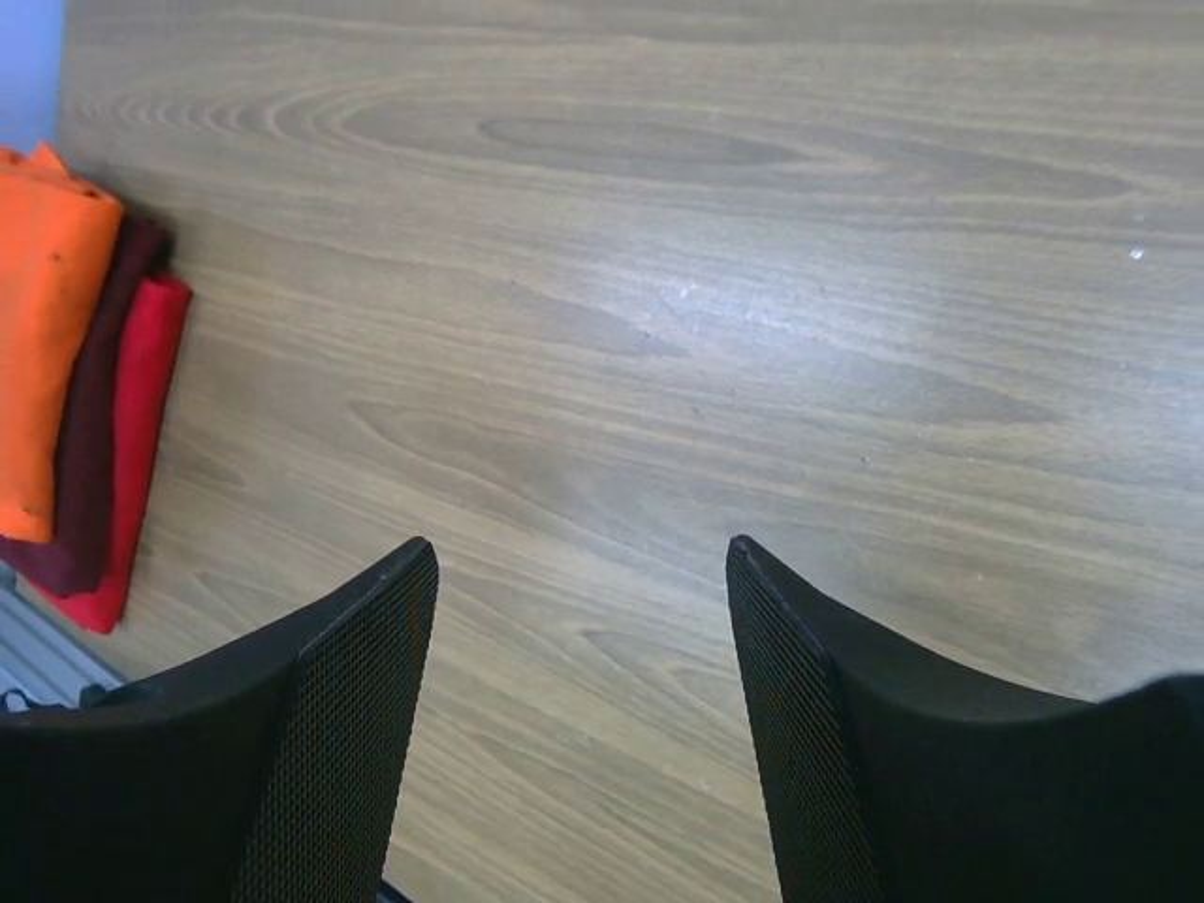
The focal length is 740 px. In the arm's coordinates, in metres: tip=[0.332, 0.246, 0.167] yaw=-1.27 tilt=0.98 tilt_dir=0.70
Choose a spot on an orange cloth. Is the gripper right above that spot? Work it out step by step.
Orange cloth: pixel (61, 224)
Where the gripper would land: (790, 506)
Gap right in the image ≈ -0.396 m
Gap up in the image ≈ 0.155 m
Image right, in the arm's axes = (cos(yaw), sin(yaw)) = (cos(-1.27), sin(-1.27)) = (0.296, -0.955)
Image up, in the arm's axes = (-sin(yaw), cos(yaw)) = (0.955, 0.296)
Move = gap right × image right + gap up × image up = -0.396 × (0.296, -0.955) + 0.155 × (0.955, 0.296) = (0.031, 0.424) m
New position = tip + move = (0.332, 0.246) + (0.031, 0.424) = (0.363, 0.670) m
Length of the move = √(0.031² + 0.424²) = 0.425 m
Lined up (within 0.02 m)? 0.425 ≥ 0.02, so no
